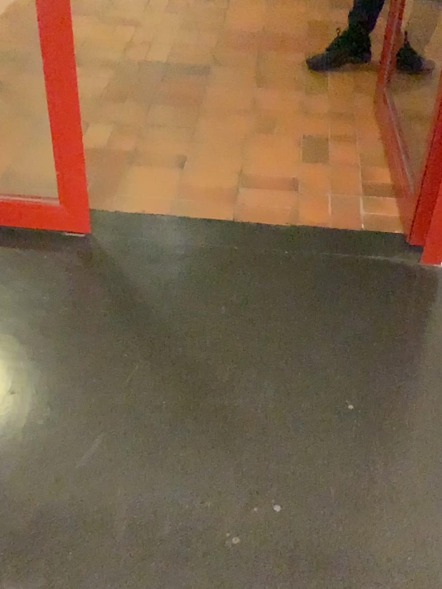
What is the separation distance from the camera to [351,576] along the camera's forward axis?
1531mm

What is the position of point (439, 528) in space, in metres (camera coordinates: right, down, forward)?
(0.45, 0.49, 1.63)

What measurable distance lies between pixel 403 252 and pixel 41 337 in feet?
3.66

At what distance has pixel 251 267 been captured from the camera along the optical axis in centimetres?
233

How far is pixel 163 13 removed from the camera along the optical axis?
4.07 metres

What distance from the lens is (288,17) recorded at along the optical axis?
13.3ft

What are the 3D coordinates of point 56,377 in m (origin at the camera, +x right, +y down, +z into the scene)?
(-0.41, 0.21, 1.94)

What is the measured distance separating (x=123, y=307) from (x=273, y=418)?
1.85 ft

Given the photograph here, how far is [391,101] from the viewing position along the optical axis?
10.7 ft

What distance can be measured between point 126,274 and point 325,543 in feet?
3.34

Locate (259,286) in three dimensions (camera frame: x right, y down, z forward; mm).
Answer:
(110, -24, 2263)

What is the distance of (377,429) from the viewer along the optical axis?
1842mm

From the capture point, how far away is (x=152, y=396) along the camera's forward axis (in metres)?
1.90

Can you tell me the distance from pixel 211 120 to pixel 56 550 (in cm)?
196

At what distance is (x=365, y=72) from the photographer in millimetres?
3494

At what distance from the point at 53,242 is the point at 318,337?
0.89 m

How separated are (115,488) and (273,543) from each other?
361 mm

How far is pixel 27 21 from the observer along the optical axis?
3969mm
